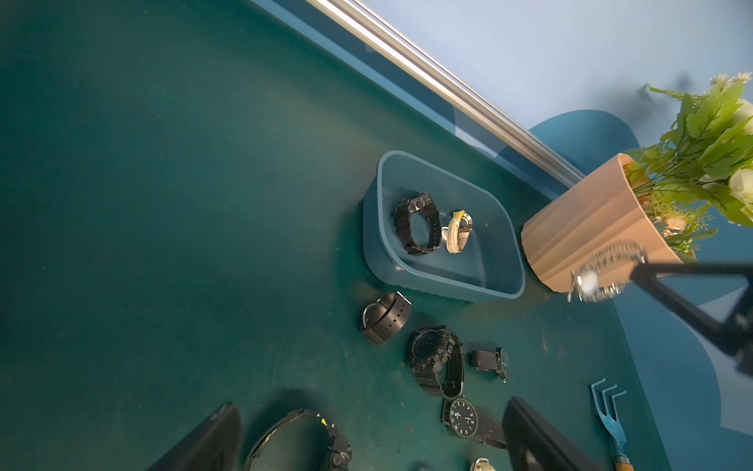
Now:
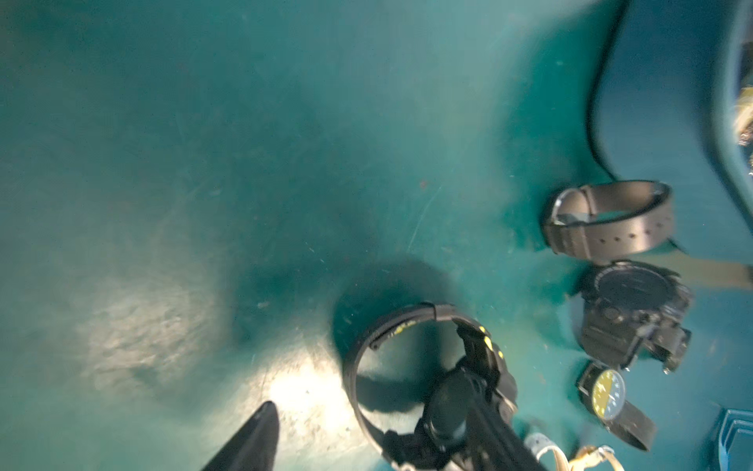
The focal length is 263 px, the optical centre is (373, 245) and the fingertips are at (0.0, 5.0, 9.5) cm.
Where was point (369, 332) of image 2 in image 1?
[253, 448]
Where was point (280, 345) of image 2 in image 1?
out of view
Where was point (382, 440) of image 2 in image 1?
out of view
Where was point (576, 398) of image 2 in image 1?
[447, 431]
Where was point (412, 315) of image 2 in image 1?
[275, 426]
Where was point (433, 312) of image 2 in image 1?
[286, 418]
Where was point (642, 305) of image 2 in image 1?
[431, 353]
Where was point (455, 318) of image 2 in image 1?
[303, 416]
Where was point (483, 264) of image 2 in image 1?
[330, 371]
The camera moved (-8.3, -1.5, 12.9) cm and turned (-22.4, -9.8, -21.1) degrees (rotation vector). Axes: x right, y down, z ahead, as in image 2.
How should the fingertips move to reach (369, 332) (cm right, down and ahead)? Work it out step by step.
Same point in image 1: (253, 448)
Lens distortion: small
Corrected for the turn = (253, 448) rotated by (22.4, 9.8, 21.1) degrees = (283, 276)
Disparity in x = 283 − 369 = -86 px
Pixels from centre = 283 − 373 = -90 px
Depth = (focal length × move right − pixels from centre × move ahead) ÷ disparity = (263 × (-8.3) − (-90) × 12.9) ÷ (-86) = (-2182.9 − (-1161)) ÷ (-86) = -1021.9 ÷ (-86) = 11.9 cm
Right of the camera ≈ -0.1 cm
Down from the camera ≈ 3.7 cm
From the fingertips = (right, down, depth) − fingertips = (-0.1, 3.7, 11.9) − (0.0, 5.0, 9.5) = (-0.1, -1.3, 2.4) cm
Between the fingers? no
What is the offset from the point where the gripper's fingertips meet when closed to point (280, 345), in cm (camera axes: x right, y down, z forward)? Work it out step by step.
Same point in image 1: out of view, so can't triangulate
Estimated depth ≈ 12.1 cm
Right of the camera ≈ -4.3 cm
Down from the camera ≈ 4.3 cm
From the fingertips = (right, down, depth) − fingertips = (-4.3, 4.3, 12.1) − (0.0, 5.0, 9.5) = (-4.3, -0.7, 2.6) cm
Between the fingers? no
